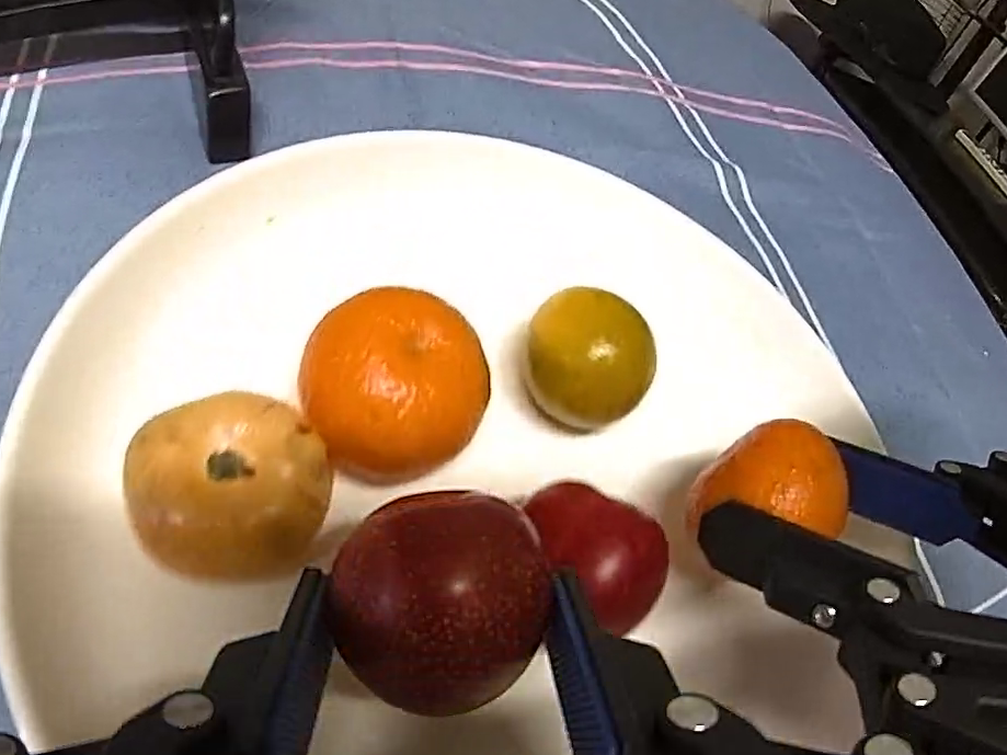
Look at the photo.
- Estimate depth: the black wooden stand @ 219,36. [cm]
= 20.8
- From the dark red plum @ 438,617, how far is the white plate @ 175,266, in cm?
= 11.4
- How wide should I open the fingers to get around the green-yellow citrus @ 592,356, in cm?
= 3.6
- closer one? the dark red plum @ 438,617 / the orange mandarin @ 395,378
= dark red plum
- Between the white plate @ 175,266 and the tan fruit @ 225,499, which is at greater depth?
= white plate
